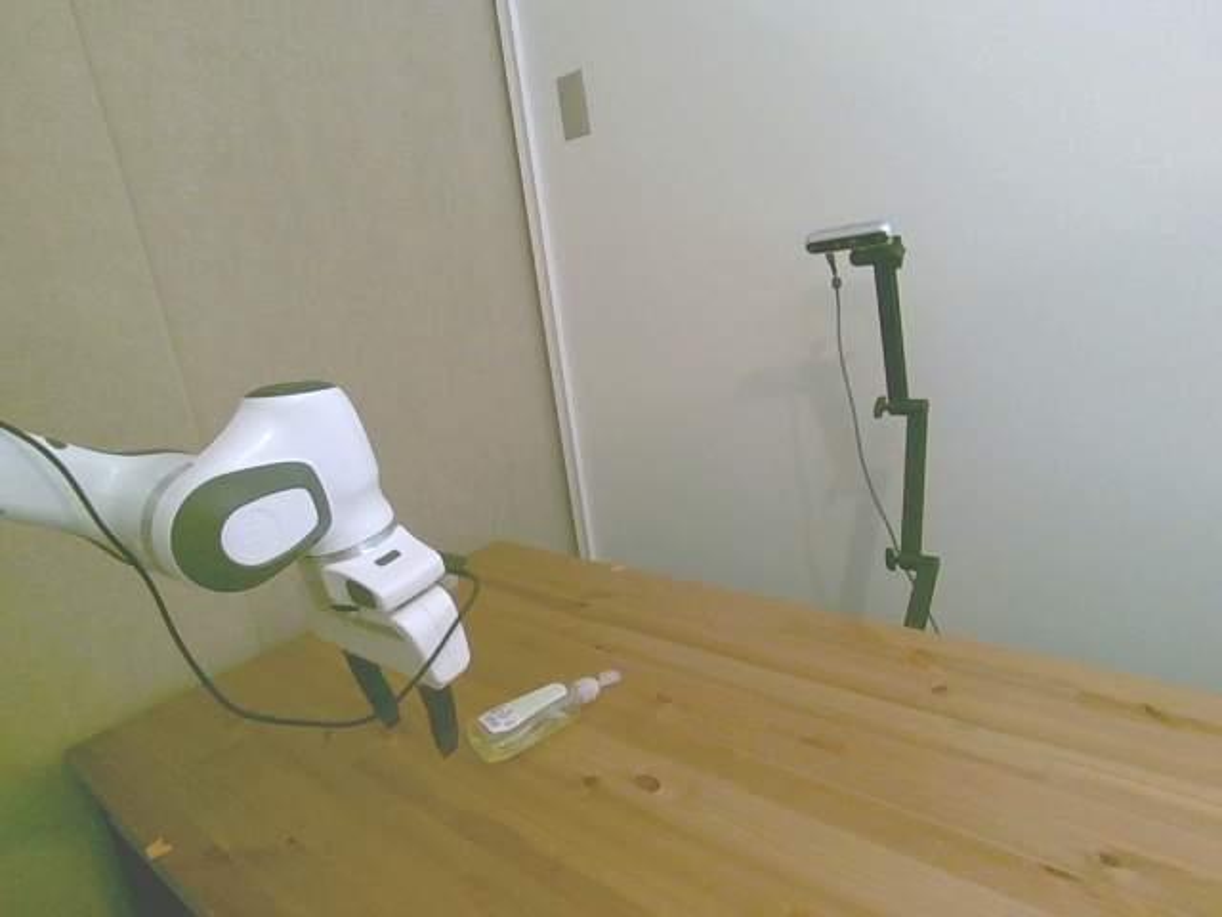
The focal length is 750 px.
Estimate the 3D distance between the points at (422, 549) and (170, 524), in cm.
18.5
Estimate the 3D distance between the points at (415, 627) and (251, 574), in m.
0.13
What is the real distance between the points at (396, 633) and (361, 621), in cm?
5.1
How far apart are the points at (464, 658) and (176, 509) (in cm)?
24.4
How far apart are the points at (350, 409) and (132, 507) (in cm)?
16.8
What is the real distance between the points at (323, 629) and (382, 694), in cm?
8.5
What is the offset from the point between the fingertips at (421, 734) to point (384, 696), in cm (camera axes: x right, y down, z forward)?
-3.9, -3.2, 1.4
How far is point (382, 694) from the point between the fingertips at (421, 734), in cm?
5.4
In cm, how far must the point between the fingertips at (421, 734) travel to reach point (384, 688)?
5.7
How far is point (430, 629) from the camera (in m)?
0.59
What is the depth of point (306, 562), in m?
0.61
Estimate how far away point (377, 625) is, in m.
0.64
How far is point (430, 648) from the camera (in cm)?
59.4
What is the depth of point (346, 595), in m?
0.60
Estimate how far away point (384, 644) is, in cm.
63.8
